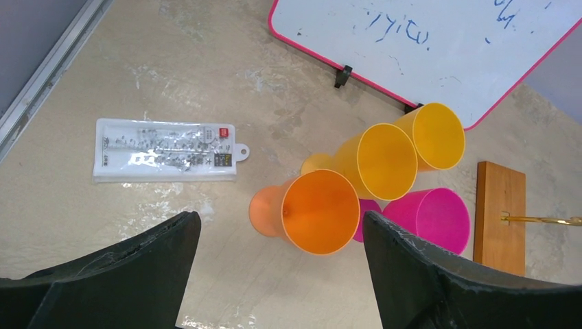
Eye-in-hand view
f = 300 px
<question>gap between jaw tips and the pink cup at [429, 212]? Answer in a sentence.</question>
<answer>Right now, the pink cup at [429, 212] is 308 mm from the gripper tips.</answer>
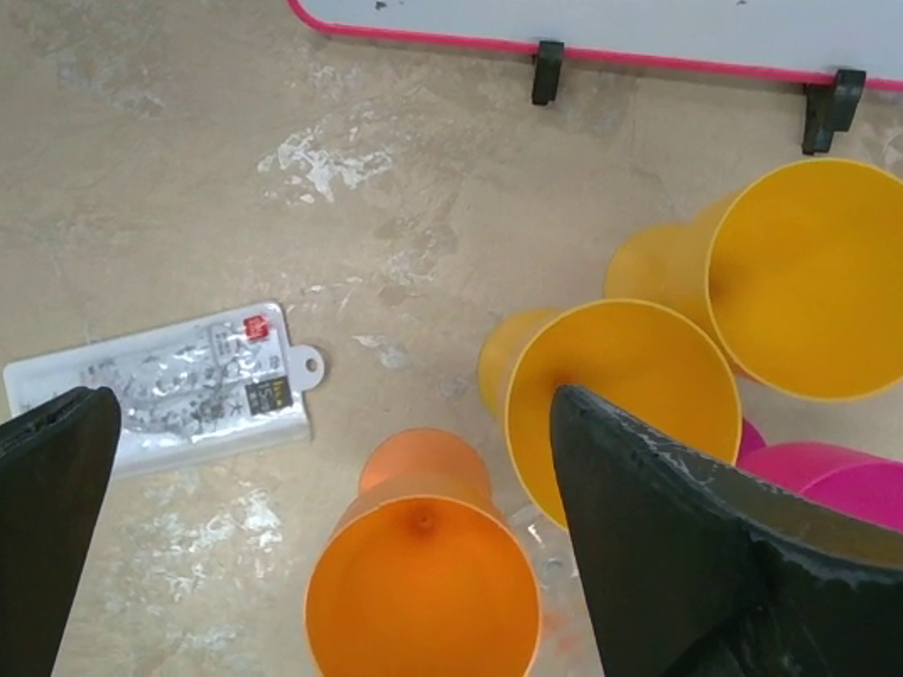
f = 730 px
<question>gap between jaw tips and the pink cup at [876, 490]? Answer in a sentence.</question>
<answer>Right now, the pink cup at [876, 490] is 217 mm from the gripper tips.</answer>
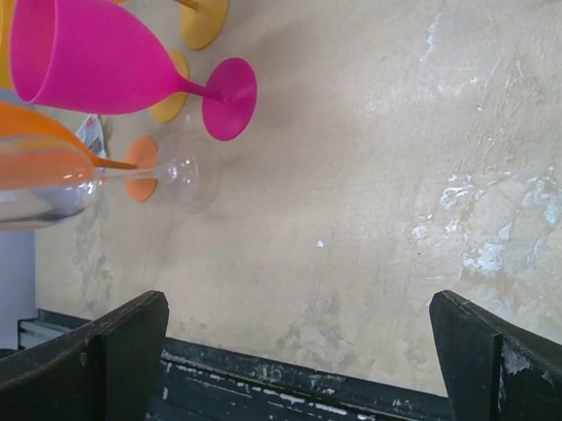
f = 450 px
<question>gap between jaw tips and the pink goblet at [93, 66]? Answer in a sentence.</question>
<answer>Right now, the pink goblet is 231 mm from the gripper tips.</answer>
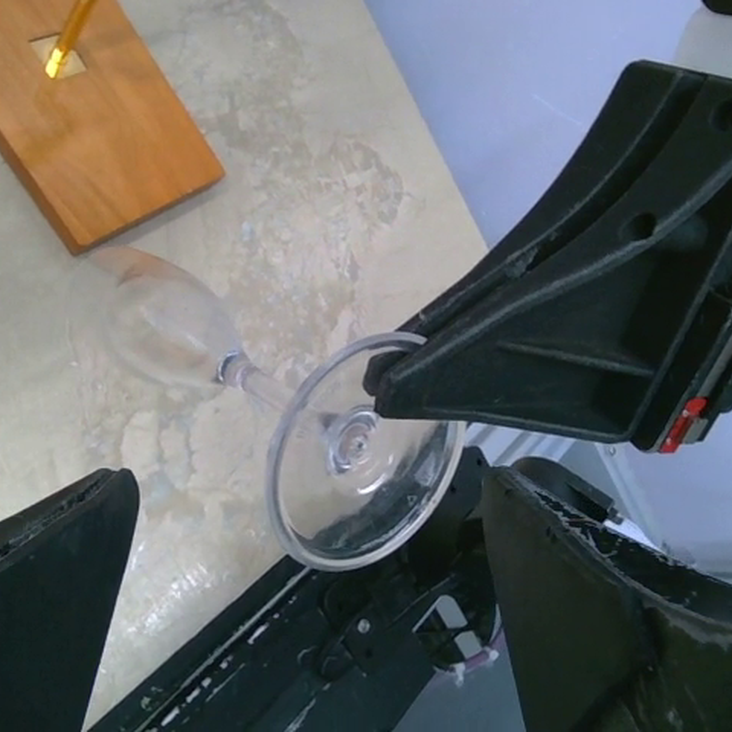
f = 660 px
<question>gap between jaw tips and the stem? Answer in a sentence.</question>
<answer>Right now, the stem is 297 mm from the gripper tips.</answer>
